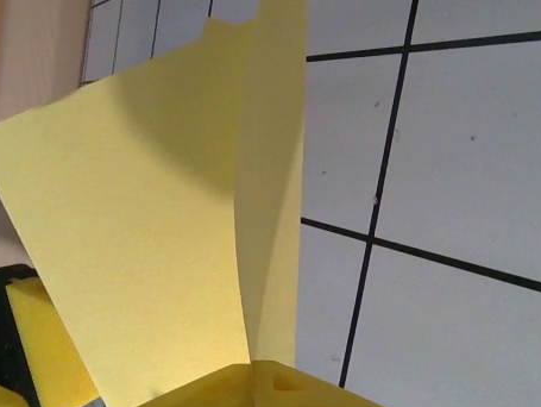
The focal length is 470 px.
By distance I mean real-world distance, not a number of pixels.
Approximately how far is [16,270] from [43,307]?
0.032 meters

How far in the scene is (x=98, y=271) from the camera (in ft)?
0.372

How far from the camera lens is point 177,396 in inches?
2.92

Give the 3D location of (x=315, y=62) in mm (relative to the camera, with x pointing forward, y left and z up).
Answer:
(295, -28, 87)

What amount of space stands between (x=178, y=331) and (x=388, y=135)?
6.80 inches

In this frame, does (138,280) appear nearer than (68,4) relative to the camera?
Yes

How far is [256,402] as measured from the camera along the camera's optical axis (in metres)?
0.072

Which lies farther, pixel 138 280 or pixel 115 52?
pixel 115 52

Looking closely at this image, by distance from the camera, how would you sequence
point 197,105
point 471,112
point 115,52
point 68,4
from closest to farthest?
point 197,105 < point 471,112 < point 115,52 < point 68,4

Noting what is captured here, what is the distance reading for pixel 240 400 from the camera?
0.073 metres

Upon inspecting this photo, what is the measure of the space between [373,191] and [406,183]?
20mm

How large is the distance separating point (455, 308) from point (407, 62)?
0.409 feet

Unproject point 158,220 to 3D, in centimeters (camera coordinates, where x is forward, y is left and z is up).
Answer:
(11.0, 2.7, -0.4)

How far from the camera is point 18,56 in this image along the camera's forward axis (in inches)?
24.90

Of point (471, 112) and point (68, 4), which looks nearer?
point (471, 112)

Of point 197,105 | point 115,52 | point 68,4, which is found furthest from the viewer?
point 68,4

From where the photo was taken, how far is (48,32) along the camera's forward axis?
2.139ft

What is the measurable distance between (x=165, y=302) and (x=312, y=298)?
178mm

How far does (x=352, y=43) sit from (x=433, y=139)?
81mm

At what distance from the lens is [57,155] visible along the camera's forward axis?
0.339 feet

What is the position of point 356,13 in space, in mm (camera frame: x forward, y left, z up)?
(274, -49, 108)

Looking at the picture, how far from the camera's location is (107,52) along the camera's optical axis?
56.1cm

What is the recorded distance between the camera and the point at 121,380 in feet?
0.402
